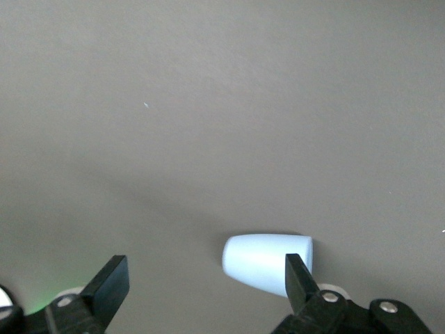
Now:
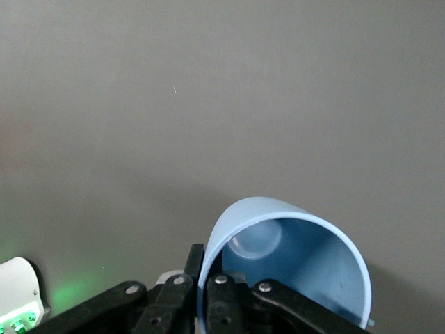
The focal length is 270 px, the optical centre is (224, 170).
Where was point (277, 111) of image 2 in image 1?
[247, 126]
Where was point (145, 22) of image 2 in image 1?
[108, 35]
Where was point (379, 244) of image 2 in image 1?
[340, 239]
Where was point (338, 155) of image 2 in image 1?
[303, 165]
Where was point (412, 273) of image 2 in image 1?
[366, 260]
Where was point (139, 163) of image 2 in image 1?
[114, 178]
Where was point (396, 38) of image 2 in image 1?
[346, 62]
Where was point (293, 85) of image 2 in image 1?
[259, 101]
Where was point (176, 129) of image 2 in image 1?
[150, 143]
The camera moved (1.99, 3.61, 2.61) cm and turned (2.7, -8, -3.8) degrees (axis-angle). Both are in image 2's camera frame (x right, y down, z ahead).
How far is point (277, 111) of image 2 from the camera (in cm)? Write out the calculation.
Match in image 1: (247, 126)
Lens distortion: small
With the camera's turn undone = (247, 126) rotated by (-2.7, 8, 3.8) degrees = (288, 141)
Disparity in y = 141 - 111 = 30 px
Pixels from centre = 141 - 170 = -29 px
Depth = (focal length * move down - pixels from centre * move ahead) / disparity = (270 * 3.61 - (-29) * 2.61) / 30 = (974.7 - (-75.69)) / 30 = 1050.39 / 30 = 35.0 cm
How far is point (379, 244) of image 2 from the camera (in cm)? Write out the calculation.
Match in image 1: (340, 239)
Lens distortion: small
With the camera's turn undone = (340, 239) rotated by (-2.7, 8, 3.8) degrees = (384, 268)
Disparity in y = 268 - 244 = 24 px
Pixels from centre = 268 - 170 = 98 px
Depth = (focal length * move down - pixels from centre * move ahead) / disparity = (270 * 3.61 - 98 * 2.61) / 24 = (974.7 - 255.78) / 24 = 718.92 / 24 = 30.0 cm
